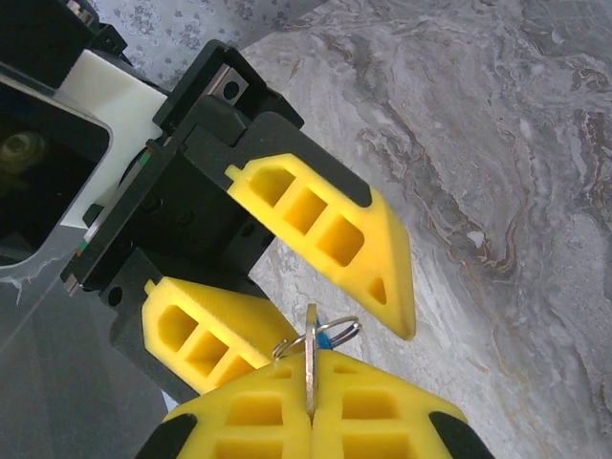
the spot at pixel 76,219 farther than the spot at pixel 359,388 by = 2 inches
the spot at pixel 64,298 farther than the spot at pixel 304,229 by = 17 inches
the spot at pixel 529,292 farther than the spot at pixel 392,397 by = 14 inches
depth of the spot at pixel 26,215 = 3 inches
